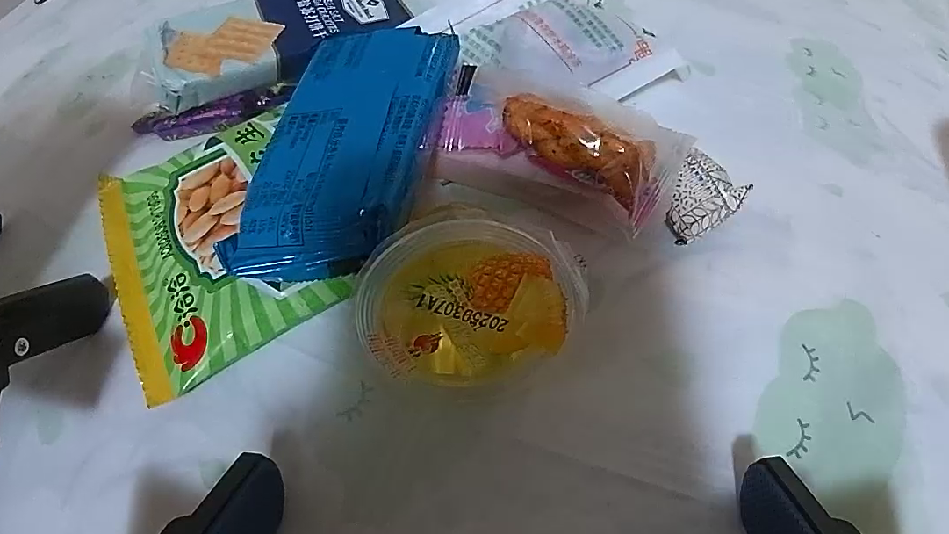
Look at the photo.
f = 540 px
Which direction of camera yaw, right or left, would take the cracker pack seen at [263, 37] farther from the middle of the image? right
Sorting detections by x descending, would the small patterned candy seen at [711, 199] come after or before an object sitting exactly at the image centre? before
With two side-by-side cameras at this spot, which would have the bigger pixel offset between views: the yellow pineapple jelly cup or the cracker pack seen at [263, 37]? the yellow pineapple jelly cup
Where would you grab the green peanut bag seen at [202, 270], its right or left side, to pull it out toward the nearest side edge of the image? left
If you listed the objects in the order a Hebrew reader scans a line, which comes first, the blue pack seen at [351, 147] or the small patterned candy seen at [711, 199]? the small patterned candy
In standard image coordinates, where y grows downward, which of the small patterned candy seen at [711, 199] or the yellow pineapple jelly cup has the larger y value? the yellow pineapple jelly cup
